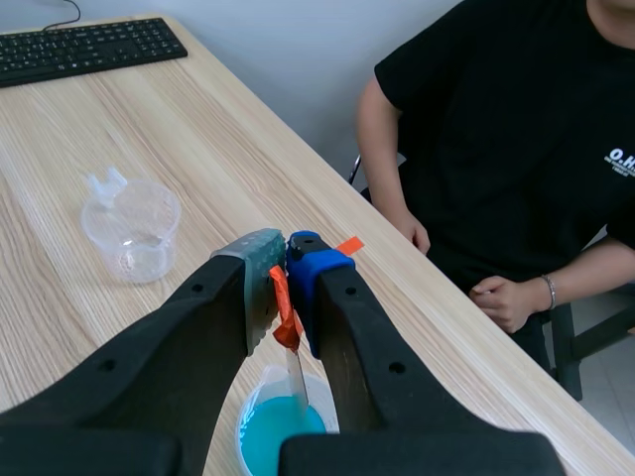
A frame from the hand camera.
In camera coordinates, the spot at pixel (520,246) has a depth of 0.666 meters.
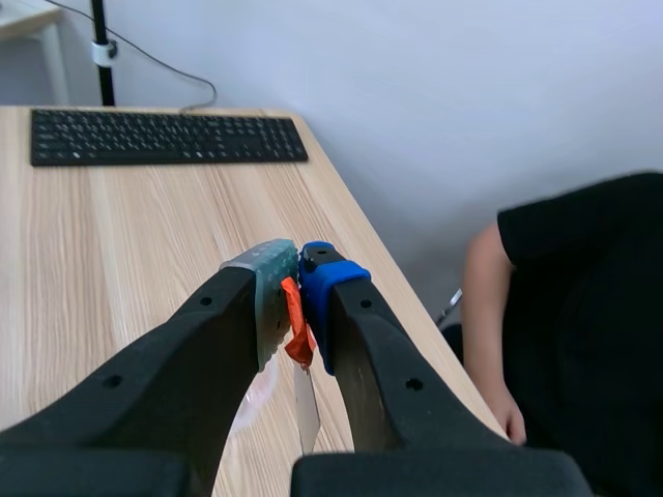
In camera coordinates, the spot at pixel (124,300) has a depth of 0.462 meters.
